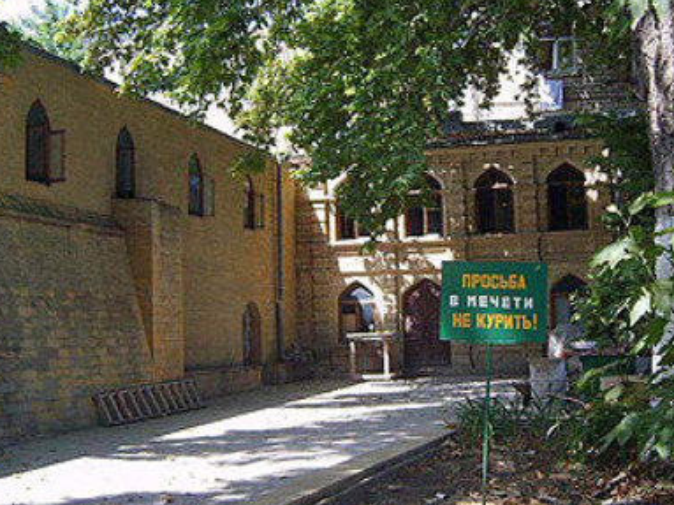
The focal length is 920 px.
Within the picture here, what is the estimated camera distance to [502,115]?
26.9 metres

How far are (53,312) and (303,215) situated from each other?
43.5ft

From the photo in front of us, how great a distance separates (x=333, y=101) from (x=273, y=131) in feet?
25.0

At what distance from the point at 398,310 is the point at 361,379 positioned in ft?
7.69

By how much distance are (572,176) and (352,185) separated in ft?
40.7

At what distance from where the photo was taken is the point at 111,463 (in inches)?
444

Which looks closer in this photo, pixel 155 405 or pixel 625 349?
pixel 625 349

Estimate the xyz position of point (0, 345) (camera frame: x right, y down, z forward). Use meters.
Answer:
(-4.92, 1.37, 14.04)

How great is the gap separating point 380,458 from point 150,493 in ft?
10.2

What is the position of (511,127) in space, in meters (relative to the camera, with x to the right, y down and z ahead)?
(4.94, -3.55, 25.91)

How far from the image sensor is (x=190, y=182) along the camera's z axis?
22.0m

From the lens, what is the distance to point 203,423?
15916mm

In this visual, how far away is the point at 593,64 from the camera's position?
50.6ft

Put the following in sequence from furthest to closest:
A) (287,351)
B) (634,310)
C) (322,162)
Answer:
(287,351), (322,162), (634,310)

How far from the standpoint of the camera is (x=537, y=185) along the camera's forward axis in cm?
2564

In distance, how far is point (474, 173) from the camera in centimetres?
2635

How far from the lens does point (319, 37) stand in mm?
14262

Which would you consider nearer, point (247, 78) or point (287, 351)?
point (247, 78)

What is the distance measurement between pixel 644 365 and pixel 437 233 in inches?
643

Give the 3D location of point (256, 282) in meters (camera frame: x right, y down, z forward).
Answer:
(-2.16, 0.81, 25.12)

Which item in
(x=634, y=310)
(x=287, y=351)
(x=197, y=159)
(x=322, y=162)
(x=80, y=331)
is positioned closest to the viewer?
(x=634, y=310)

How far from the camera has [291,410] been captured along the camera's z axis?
17.5m

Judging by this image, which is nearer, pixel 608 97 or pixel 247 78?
pixel 247 78
